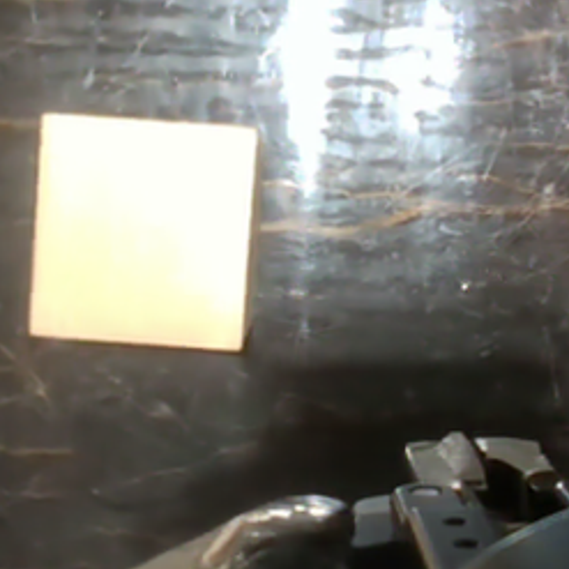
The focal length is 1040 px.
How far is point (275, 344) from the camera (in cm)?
33.8
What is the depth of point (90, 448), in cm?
34.0
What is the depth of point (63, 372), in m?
0.339
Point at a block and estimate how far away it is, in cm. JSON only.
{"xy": [146, 183], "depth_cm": 27.7}
